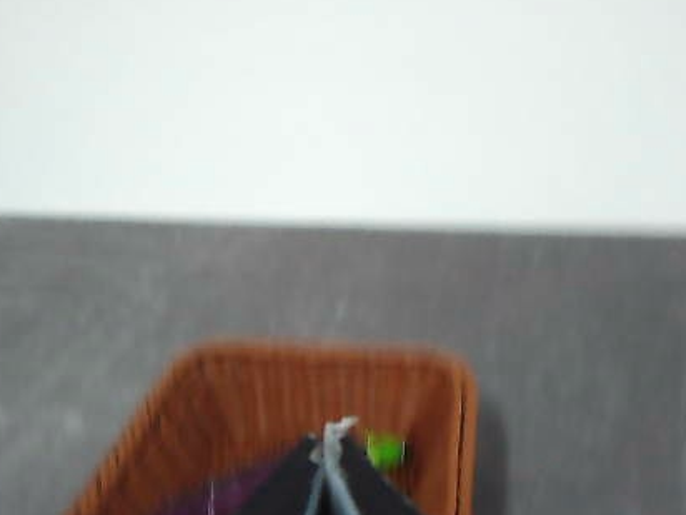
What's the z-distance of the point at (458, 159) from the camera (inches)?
Approx. 29.8 in.
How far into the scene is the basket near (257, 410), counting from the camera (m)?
Approx. 0.486 m.
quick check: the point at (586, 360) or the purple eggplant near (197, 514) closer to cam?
The purple eggplant near (197, 514).
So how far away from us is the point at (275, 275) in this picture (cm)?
Approx. 70.9 cm.
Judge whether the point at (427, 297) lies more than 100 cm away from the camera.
Nope.
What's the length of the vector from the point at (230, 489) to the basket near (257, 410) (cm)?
Approx. 10.8 cm.
